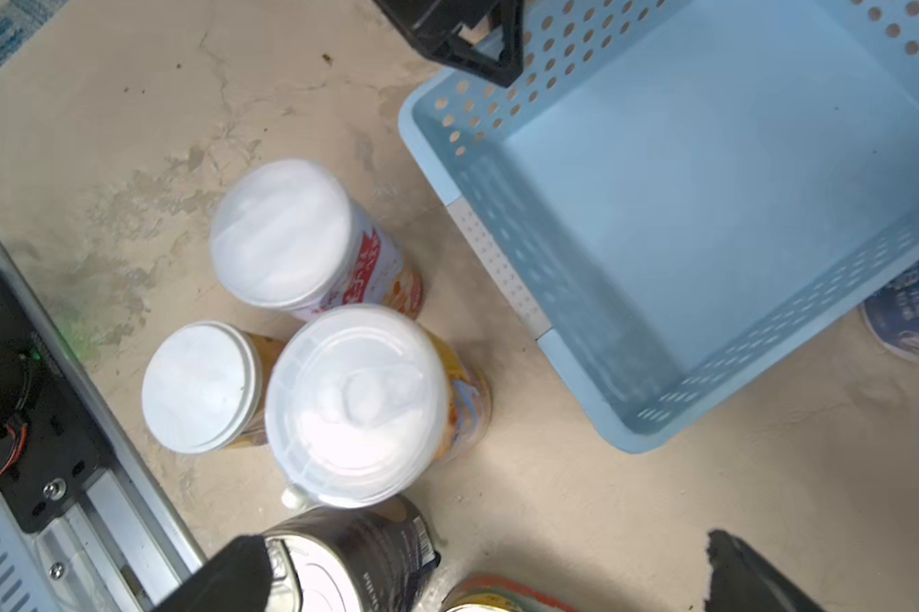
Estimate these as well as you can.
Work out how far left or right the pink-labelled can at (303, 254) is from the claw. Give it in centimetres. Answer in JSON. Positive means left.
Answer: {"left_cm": 8.2}
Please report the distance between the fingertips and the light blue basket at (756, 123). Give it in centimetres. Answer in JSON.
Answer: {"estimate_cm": 32.6}
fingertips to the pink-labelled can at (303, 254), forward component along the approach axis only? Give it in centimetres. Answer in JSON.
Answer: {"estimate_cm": 12.9}
